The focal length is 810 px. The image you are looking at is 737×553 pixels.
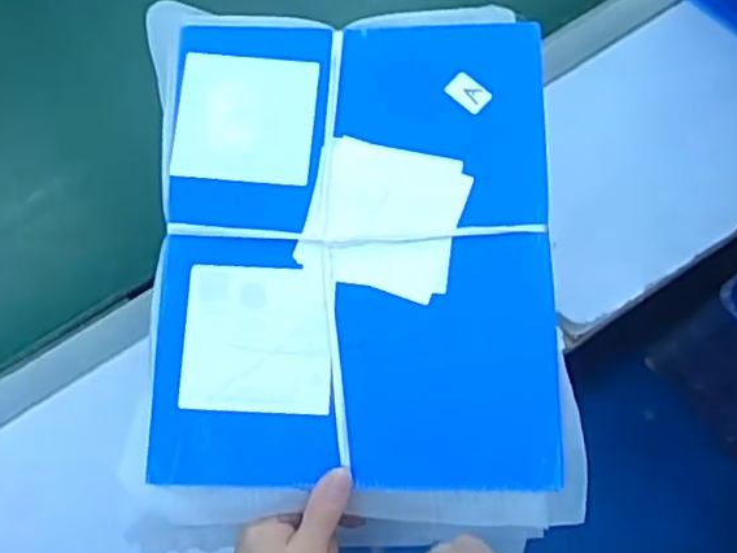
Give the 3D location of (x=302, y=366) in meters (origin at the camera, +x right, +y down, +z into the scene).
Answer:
(-0.045, 0.061, 0.540)

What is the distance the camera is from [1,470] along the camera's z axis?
0.784m

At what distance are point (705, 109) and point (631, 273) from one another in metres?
0.206

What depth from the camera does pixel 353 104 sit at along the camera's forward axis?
59.9cm

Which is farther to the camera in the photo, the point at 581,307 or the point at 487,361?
the point at 581,307

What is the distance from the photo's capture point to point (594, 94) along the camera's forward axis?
2.887 ft

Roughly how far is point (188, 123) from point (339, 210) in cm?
13.0

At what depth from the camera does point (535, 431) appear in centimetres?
52.2

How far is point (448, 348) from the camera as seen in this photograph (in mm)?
547

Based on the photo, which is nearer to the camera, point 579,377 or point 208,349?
point 208,349

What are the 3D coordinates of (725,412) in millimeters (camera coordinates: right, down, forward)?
(642, 245, 1458)

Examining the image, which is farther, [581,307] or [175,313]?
[581,307]

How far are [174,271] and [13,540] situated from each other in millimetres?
392

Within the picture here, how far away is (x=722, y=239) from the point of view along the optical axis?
83.6 centimetres

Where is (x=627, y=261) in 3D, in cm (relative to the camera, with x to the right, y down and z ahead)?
(26.3, -1.4, 83.0)

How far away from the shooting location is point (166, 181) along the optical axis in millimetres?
580

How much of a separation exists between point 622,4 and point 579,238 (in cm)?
28.4

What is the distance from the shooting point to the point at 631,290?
819mm

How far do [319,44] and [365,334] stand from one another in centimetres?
22.5

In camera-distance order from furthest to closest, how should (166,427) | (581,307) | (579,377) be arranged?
1. (579,377)
2. (581,307)
3. (166,427)

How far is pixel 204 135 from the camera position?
0.589 meters

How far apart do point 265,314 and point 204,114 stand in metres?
0.159

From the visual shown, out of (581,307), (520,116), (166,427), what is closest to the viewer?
(166,427)
